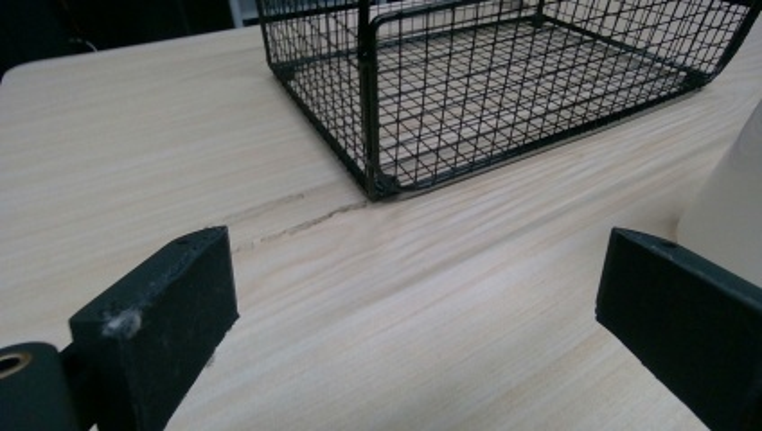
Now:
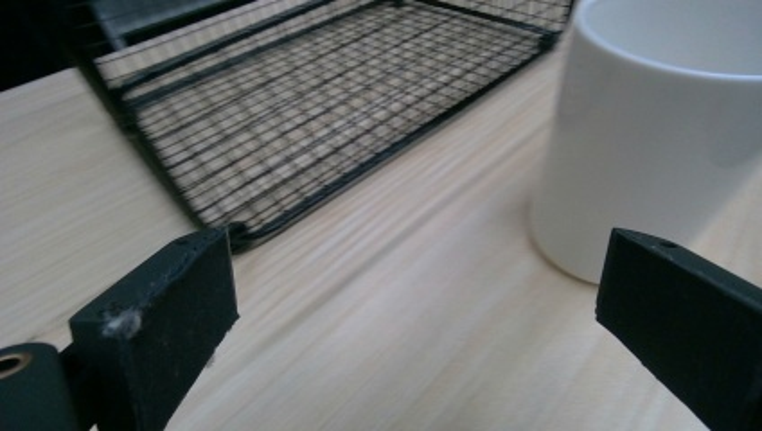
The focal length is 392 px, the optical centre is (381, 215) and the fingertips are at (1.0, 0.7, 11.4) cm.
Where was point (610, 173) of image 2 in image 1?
out of view
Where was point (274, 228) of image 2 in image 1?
[423, 187]
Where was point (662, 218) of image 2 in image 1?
out of view
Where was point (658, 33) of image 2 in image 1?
out of view
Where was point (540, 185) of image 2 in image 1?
[693, 208]
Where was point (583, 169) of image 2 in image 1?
out of view
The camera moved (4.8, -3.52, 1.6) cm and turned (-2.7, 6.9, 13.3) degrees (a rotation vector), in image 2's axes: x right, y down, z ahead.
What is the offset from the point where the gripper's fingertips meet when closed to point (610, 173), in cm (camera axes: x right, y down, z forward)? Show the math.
Same point in image 1: out of view, so can't triangulate
Depth by eye ≈ 12.9 cm
Right of the camera = (x - centre x) · depth / focal length = (610 - 381) · 12.9 / 392 = 7.5 cm
Down from the camera = (y - centre y) · depth / focal length = (173 - 215) · 12.9 / 392 = -1.4 cm
From the fingertips = (right, down, depth) - fingertips = (7.5, -1.4, 12.9) - (1.0, 0.7, 11.4) = (6.5, -2.1, 1.5) cm
Between the fingers? no
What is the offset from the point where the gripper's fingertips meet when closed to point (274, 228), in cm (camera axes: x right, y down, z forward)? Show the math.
Same point in image 1: (423, 187)
Lens distortion: small
With the camera's turn undone = (423, 187) rotated by (2.7, -6.9, -13.3) degrees = (366, 165)
Disparity in x = 366 - 274 = 92 px
Pixels from centre = 366 - 381 = -15 px
Depth = (focal length · move right - pixels from centre · move ahead) / disparity = (392 · 4.8 - (-15) · 1.6) / 92 = (1881.6 - (-24)) / 92 = 1905.6 / 92 = 20.7 cm
Right of the camera = (x - centre x) · depth / focal length = (274 - 381) · 20.7 / 392 = -5.7 cm
Down from the camera = (y - centre y) · depth / focal length = (228 - 215) · 20.7 / 392 = 0.7 cm
From the fingertips = (right, down, depth) - fingertips = (-5.7, 0.7, 20.7) - (1.0, 0.7, 11.4) = (-6.7, 0.0, 9.3) cm
Between the fingers? no
